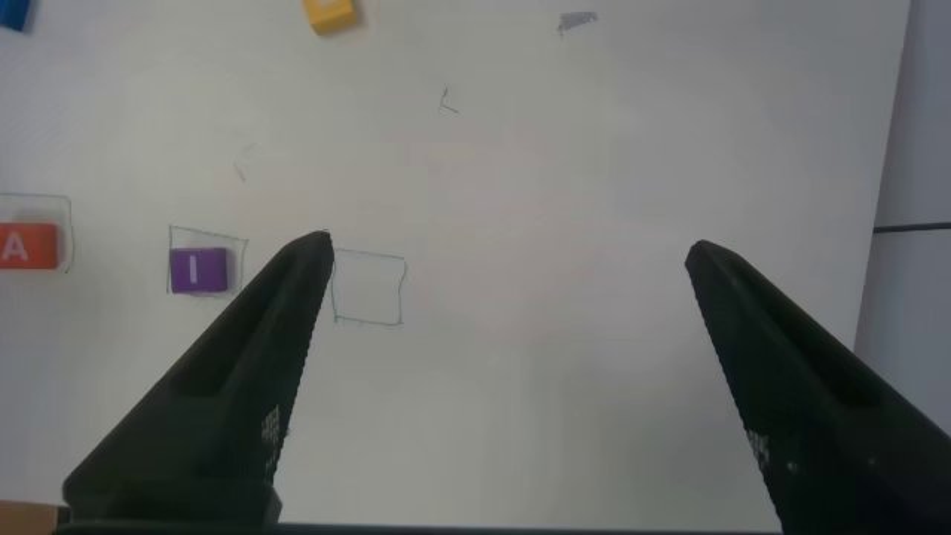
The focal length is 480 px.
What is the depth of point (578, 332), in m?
0.345
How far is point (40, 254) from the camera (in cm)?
30.7
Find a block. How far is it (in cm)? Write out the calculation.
Position in the image: (199, 265)
Opposite edges: (171, 270), (226, 270)
Span in pixels = 226 - 171 = 55 px
Actual span ≈ 3.4 cm
Distance = focal length × actual span / span in pixels = 480 × 3.4 / 55 = 29.7 cm
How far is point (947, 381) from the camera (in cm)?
31.6
